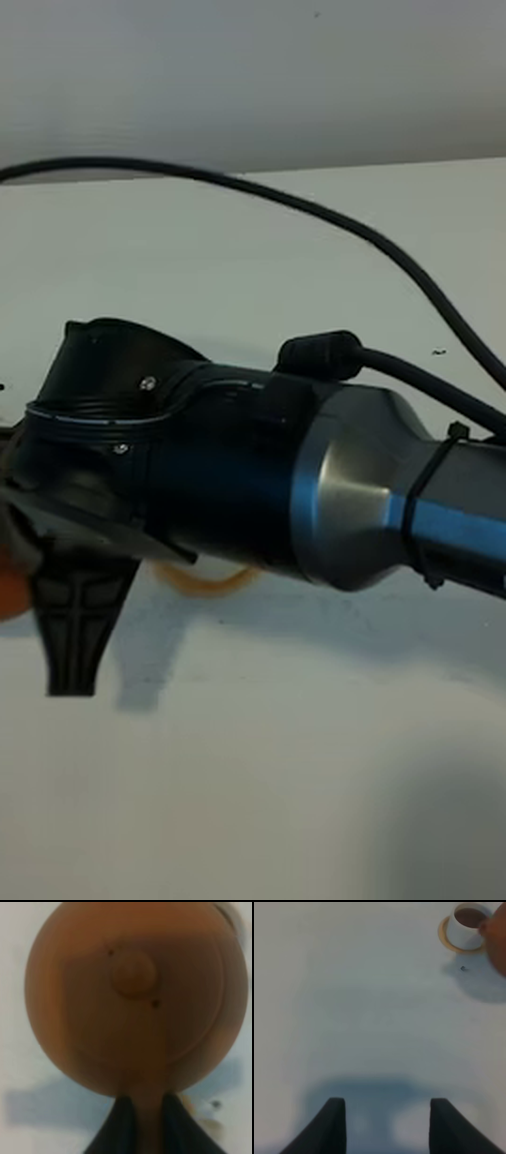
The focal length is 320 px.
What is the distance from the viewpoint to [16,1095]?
0.211 metres

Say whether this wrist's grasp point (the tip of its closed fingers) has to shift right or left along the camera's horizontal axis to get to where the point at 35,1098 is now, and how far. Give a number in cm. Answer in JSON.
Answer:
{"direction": "left", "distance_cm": 6.6}

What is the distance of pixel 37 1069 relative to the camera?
0.707 ft

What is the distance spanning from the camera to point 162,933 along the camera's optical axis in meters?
0.143

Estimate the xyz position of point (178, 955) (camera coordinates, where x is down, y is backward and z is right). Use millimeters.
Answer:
(-32, -143, 24)

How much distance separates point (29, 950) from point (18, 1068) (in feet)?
0.251

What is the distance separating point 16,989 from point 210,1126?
0.627 feet

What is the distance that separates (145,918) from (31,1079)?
0.427ft

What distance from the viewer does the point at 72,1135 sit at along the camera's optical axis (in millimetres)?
228

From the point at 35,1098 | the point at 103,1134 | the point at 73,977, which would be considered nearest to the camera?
the point at 103,1134

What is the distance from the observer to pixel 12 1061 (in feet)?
0.686

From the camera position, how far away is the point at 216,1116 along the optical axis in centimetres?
27.7

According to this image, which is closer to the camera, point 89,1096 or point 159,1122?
point 159,1122

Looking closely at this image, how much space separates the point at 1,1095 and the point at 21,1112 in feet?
0.056

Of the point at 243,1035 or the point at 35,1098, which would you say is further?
the point at 243,1035

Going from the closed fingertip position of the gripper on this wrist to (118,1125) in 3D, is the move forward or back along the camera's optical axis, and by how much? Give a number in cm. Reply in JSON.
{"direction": "back", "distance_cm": 2.6}

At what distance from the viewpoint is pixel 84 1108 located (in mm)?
230

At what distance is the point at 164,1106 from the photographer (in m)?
0.104

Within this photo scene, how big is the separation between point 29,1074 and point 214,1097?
0.511 ft

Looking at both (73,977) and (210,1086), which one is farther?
(210,1086)

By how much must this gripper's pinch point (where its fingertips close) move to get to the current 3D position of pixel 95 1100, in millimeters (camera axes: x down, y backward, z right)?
(22, -113, -27)

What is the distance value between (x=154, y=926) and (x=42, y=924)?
0.098 meters

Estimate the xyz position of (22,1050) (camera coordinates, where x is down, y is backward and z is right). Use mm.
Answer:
(15, -211, -67)

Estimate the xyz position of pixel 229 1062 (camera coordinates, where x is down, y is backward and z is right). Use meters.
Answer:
(0.030, -0.279, 0.091)

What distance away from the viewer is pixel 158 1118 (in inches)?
4.20

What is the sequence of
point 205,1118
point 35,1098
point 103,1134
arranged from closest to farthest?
point 103,1134 → point 35,1098 → point 205,1118

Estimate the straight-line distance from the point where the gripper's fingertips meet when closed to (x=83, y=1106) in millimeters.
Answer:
118
